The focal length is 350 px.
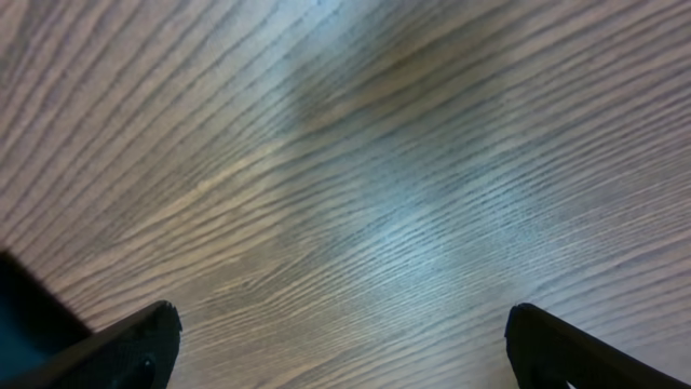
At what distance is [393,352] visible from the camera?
0.261 metres

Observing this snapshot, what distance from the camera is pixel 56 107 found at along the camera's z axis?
0.636 ft

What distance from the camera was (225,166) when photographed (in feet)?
0.660

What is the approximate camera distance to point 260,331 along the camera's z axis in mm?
265

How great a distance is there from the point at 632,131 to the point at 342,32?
14.8 centimetres

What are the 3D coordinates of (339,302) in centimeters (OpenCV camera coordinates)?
(-0.2, 7.5, 24.2)

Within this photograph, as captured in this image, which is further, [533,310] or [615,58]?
[615,58]

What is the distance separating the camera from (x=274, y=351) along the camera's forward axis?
0.275m

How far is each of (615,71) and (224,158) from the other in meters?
0.199

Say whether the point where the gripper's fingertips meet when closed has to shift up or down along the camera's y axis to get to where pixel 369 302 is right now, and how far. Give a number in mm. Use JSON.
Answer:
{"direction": "down", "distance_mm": 39}

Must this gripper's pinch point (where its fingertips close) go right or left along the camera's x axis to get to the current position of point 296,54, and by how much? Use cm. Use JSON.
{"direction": "left", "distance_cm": 2.2}

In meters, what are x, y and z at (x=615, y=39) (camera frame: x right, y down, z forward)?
(0.119, -0.067, 0.151)

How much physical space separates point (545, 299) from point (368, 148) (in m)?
0.153

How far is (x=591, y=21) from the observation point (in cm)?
14.9

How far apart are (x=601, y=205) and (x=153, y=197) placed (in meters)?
0.260

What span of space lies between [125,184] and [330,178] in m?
0.128

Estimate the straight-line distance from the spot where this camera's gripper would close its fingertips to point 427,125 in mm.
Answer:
116

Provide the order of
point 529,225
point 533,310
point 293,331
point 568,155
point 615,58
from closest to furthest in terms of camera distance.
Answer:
point 533,310 → point 615,58 → point 568,155 → point 529,225 → point 293,331

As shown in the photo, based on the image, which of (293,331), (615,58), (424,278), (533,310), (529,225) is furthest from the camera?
(293,331)

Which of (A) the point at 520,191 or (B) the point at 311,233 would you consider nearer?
(A) the point at 520,191

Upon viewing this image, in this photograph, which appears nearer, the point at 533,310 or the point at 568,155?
the point at 533,310

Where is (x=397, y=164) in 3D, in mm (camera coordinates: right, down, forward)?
(30, -15, 190)

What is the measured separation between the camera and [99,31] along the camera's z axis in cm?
17.2

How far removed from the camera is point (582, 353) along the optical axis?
0.218ft

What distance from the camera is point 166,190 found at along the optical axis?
21.3 centimetres

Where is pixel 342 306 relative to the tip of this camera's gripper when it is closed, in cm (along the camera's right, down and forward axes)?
(0.0, 4.4, 14.9)
